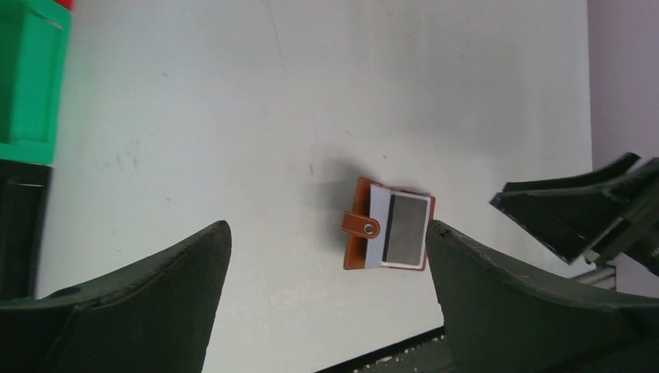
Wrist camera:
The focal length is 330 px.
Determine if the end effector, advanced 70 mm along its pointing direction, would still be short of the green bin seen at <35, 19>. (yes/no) Yes
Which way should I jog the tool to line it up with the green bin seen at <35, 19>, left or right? Left
